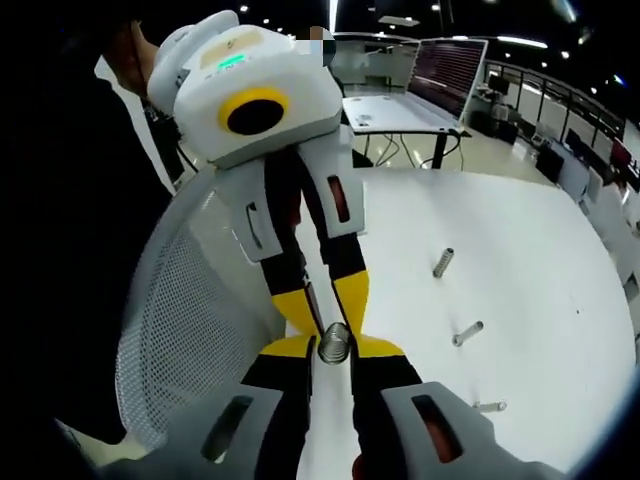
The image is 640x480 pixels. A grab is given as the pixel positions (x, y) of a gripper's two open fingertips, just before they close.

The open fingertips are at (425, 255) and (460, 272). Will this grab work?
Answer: Yes

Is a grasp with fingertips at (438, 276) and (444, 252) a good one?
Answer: Yes

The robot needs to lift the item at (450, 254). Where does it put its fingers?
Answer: [[436, 253], [450, 276]]

